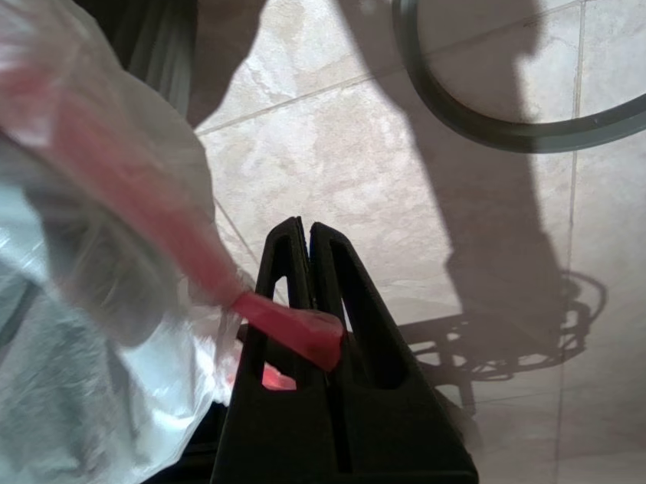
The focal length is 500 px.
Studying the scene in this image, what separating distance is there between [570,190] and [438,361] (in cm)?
30.6

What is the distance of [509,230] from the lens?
50.8 centimetres

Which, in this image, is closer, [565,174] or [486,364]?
[565,174]

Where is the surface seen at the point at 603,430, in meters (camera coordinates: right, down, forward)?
(0.459, 0.312, 0.853)

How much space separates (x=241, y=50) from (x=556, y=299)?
0.45 m

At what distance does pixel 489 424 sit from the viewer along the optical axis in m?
0.83

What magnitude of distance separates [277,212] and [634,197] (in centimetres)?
32.8

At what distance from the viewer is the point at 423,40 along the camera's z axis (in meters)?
0.36

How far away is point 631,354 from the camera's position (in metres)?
0.68

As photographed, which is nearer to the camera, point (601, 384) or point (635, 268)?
point (635, 268)

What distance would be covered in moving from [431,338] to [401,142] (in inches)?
12.16

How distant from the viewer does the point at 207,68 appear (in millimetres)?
371

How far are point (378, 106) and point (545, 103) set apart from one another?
0.13m

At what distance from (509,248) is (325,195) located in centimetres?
20.3

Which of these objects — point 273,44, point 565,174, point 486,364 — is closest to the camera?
point 273,44

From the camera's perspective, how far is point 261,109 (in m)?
0.40

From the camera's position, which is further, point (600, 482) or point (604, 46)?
point (600, 482)

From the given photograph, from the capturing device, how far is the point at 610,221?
50.3cm

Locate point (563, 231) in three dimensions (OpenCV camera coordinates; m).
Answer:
(0.233, -0.010, 0.511)

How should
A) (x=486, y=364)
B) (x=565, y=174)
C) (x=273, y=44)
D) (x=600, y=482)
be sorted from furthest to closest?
(x=600, y=482)
(x=486, y=364)
(x=565, y=174)
(x=273, y=44)

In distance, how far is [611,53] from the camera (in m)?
0.38

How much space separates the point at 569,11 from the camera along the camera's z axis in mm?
351

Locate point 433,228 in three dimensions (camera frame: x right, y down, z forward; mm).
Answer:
(107, -13, 505)
